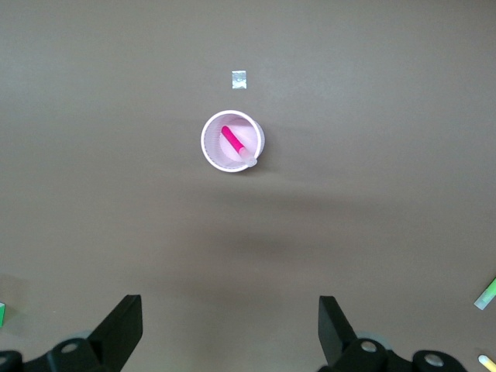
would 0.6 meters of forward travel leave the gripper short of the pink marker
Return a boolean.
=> false
